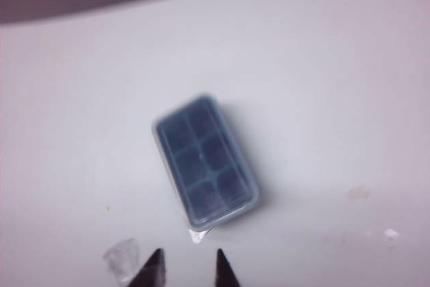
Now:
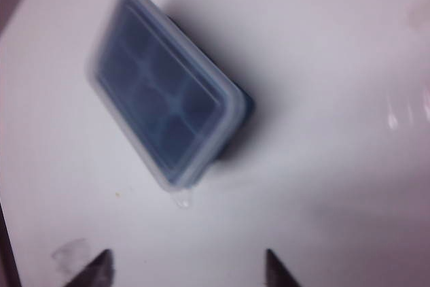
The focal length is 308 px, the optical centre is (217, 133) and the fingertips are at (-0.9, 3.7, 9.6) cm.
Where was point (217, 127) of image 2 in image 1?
[241, 206]
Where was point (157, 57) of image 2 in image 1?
[211, 142]
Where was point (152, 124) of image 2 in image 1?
[189, 180]
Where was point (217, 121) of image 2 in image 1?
[242, 202]
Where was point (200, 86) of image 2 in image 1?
[238, 175]
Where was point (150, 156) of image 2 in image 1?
[181, 200]
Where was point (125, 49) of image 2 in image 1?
[186, 123]
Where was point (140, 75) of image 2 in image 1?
[193, 145]
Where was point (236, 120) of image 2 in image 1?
[253, 207]
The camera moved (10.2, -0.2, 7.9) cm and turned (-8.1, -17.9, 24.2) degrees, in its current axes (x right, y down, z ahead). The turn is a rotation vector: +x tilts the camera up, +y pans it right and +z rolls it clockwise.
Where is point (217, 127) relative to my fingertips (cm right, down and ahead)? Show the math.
Same point in image 1: (241, 206)
Lens distortion: small
Corrected for the turn = (241, 206) rotated by (8.1, 17.9, -24.2) degrees = (361, 128)
Parallax in x = 361 - 217 = 144 px
Pixels from centre = 361 - 217 = 144 px
Depth = (focal length * move right - pixels from centre * move ahead) / parallax = (308 * 10.2 - 144 * 7.9) / 144 = (3141.6 - 1137.6) / 144 = 2004 / 144 = 13.9 cm
Right of the camera = (x - centre x) * depth / focal length = (217 - 217) * 13.9 / 308 = 0.0 cm
Down from the camera = (y - centre y) * depth / focal length = (127 - 133) * 13.9 / 308 = -0.3 cm
From the fingertips = (right, down, depth) - fingertips = (0.0, -0.3, 13.9) - (-0.9, 3.7, 9.6) = (0.9, -4.0, 4.3) cm
Is that point where the fingertips would close? no
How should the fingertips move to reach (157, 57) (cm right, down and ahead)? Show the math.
Same point in image 1: (211, 142)
Lens distortion: small
Corrected for the turn = (211, 142) rotated by (8.1, 17.9, -24.2) degrees = (302, 80)
Parallax in x = 302 - 157 = 145 px
Pixels from centre = 302 - 217 = 85 px
Depth = (focal length * move right - pixels from centre * move ahead) / parallax = (308 * 10.2 - 85 * 7.9) / 145 = (3141.6 - 671.5) / 145 = 2470.1 / 145 = 17.0 cm
Right of the camera = (x - centre x) * depth / focal length = (157 - 217) * 17.0 / 308 = -3.3 cm
Down from the camera = (y - centre y) * depth / focal length = (57 - 133) * 17.0 / 308 = -4.2 cm
From the fingertips = (right, down, depth) - fingertips = (-3.3, -4.2, 17.0) - (-0.9, 3.7, 9.6) = (-2.4, -7.9, 7.4) cm
Is that point where the fingertips would close? no
